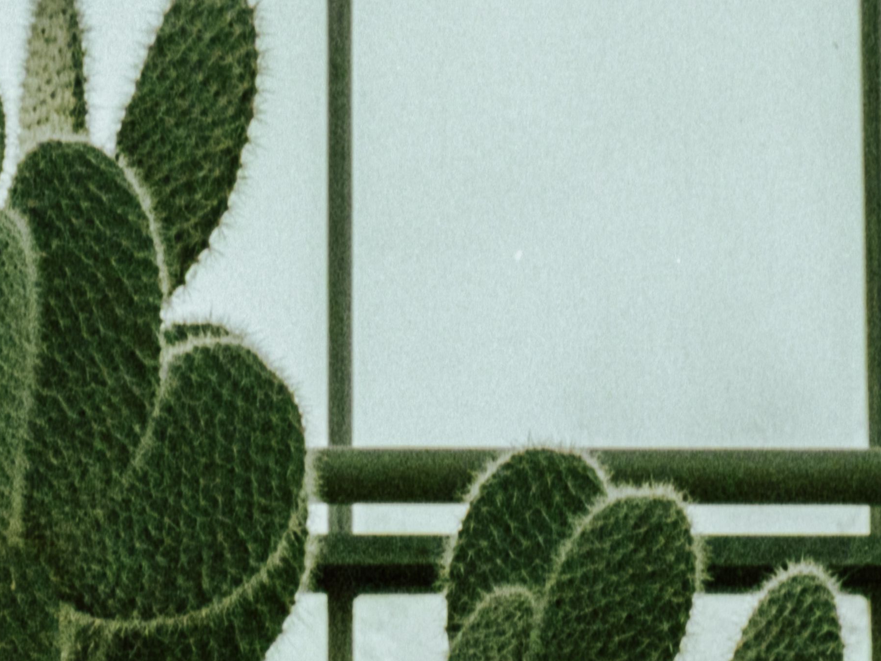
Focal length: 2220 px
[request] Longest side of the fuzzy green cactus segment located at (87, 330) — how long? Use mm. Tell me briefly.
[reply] It's about 210 millimeters long.
